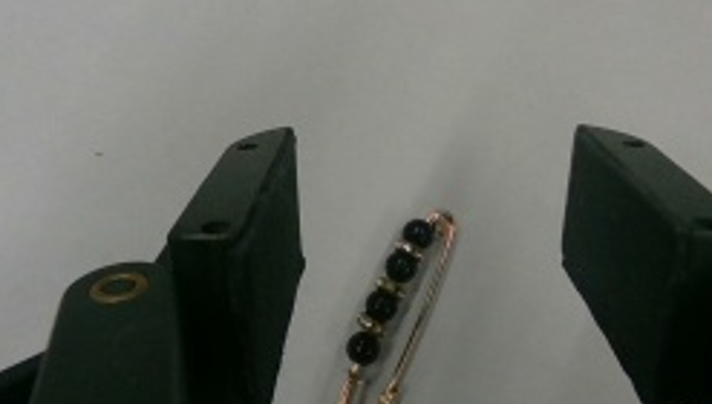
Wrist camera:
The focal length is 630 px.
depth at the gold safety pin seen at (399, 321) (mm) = 149
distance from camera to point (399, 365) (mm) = 145
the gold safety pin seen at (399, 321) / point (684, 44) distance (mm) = 109
